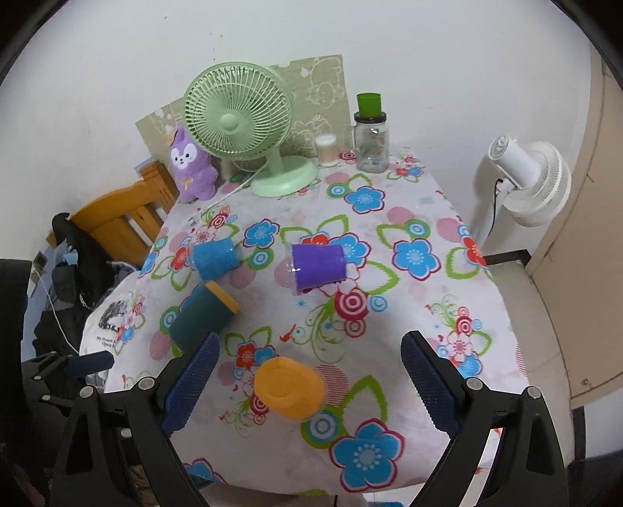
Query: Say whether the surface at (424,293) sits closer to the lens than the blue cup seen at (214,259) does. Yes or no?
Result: Yes
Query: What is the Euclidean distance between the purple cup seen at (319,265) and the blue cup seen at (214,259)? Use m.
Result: Around 0.187 m, point to point.
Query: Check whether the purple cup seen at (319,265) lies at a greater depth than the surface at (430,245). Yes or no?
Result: No
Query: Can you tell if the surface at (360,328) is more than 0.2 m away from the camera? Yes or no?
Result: Yes
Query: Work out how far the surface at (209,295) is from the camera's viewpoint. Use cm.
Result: The depth is 33.1 cm.
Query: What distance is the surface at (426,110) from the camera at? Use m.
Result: 0.523 m.
